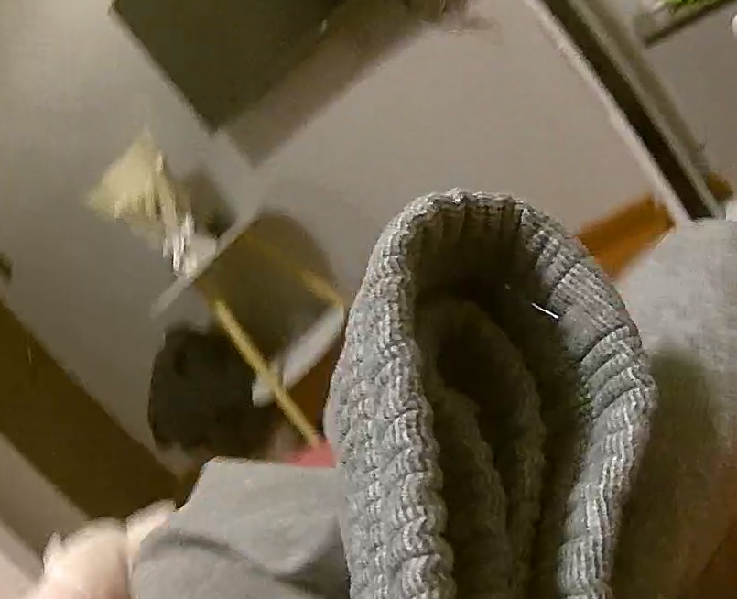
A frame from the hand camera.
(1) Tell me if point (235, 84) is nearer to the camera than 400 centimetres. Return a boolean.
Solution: True
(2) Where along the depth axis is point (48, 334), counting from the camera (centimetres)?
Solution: 267.8 centimetres
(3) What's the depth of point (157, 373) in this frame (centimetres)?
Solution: 220.6 centimetres
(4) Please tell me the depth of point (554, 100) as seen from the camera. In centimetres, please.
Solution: 170.9 centimetres
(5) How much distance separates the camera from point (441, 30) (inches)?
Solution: 67.6 inches
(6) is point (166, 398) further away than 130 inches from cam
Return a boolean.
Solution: False
